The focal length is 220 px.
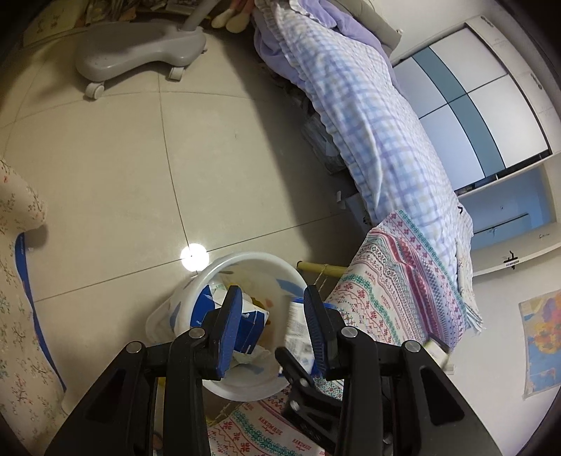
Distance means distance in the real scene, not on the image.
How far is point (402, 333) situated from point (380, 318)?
0.396 feet

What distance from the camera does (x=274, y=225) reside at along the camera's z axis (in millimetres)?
683

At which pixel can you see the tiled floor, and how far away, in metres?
[105, 175], 0.411 metres

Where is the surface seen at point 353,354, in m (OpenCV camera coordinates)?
(0.029, 0.043, 0.067)

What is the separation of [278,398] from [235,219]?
47.7 centimetres

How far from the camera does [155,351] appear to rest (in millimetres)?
71

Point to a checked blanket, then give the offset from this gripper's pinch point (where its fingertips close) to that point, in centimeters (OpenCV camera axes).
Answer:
[368, 133], offset (26.8, -32.7, 38.9)

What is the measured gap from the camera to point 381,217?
1.785 feet

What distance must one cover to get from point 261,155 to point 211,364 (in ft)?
2.438

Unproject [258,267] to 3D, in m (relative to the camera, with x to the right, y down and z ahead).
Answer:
(-0.021, 0.041, 0.286)

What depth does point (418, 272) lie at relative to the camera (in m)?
0.455

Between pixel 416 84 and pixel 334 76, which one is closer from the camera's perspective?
pixel 334 76

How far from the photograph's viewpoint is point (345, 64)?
0.530 m

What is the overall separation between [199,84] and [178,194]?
0.505 m

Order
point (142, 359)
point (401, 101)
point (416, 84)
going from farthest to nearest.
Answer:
point (416, 84), point (401, 101), point (142, 359)

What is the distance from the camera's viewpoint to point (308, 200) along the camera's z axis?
31.68 inches

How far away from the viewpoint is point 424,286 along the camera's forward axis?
1.446 feet

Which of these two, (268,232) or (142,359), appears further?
(268,232)

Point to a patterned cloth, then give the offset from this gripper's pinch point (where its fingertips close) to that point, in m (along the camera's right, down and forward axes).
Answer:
[403,281], offset (0.315, 0.073, 0.318)

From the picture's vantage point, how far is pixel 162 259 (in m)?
0.464
